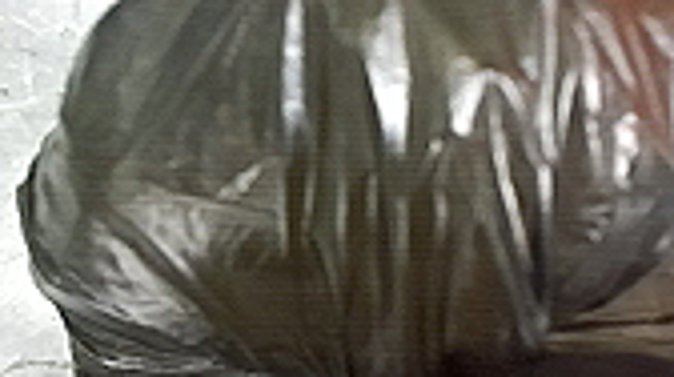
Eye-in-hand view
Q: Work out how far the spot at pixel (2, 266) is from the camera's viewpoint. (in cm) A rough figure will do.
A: 17
